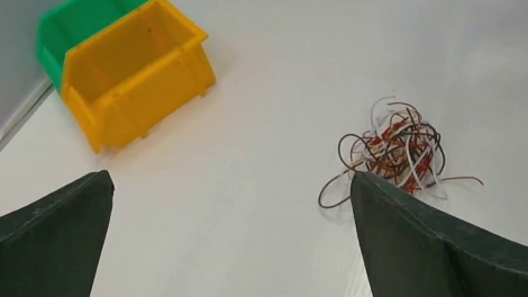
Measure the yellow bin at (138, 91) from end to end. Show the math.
Physical size: about 18.7 cm
Edge pixels: (73, 113), (204, 32)
Size in pixels = sqrt((204 - 73)^2 + (113 - 32)^2) = 154 px
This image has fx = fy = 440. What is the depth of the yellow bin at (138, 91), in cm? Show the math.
Depth = focal length * physical size / size in pixels = 440 * 18.7 / 154 = 53.4 cm
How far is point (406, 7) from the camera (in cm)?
55.8
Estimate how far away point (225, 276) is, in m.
0.397
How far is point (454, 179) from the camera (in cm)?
39.9
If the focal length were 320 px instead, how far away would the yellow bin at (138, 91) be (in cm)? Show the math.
Depth = focal length * physical size / size in pixels = 320 * 18.7 / 154 = 38.9 cm
